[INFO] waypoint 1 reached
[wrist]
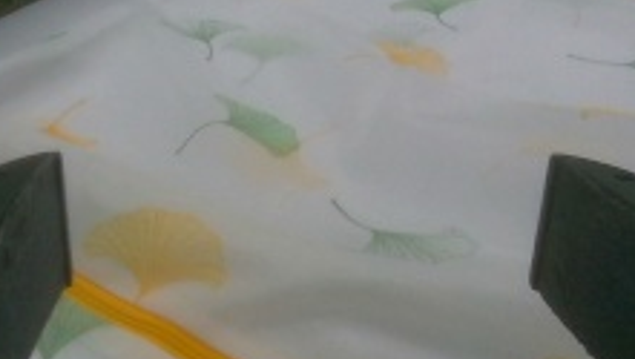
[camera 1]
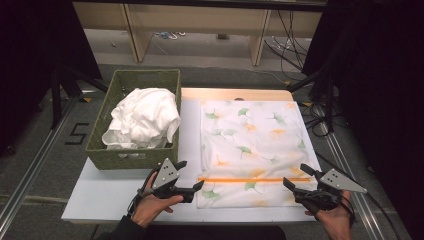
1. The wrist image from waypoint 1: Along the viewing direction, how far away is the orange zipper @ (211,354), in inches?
Roughly 8.0 in
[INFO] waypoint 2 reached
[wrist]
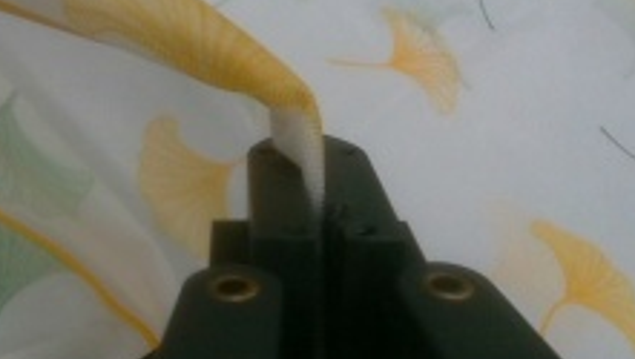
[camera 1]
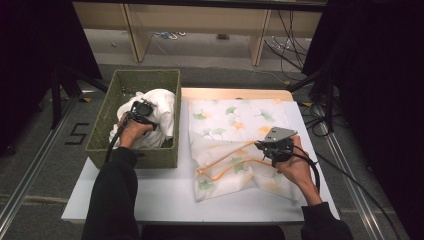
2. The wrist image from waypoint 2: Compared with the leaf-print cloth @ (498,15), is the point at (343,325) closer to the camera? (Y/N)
Y
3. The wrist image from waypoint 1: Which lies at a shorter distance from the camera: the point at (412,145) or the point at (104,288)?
The point at (104,288)
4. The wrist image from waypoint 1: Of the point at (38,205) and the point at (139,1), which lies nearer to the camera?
The point at (38,205)
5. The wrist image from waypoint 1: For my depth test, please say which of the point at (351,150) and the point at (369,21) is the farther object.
The point at (369,21)
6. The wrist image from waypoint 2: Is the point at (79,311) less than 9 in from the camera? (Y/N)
Y
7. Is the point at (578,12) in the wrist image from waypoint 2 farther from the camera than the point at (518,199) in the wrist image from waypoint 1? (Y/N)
Y
